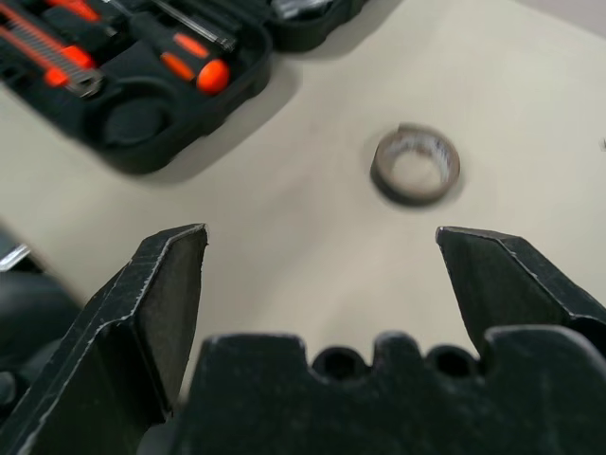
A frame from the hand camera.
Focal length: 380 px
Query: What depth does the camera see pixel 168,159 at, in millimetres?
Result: About 227 mm
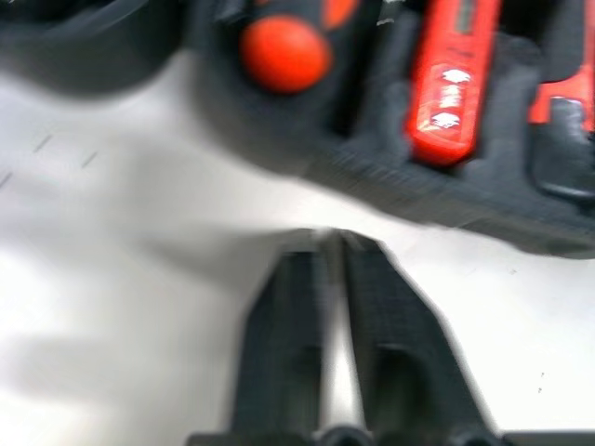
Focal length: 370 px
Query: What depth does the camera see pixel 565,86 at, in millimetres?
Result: About 98 mm
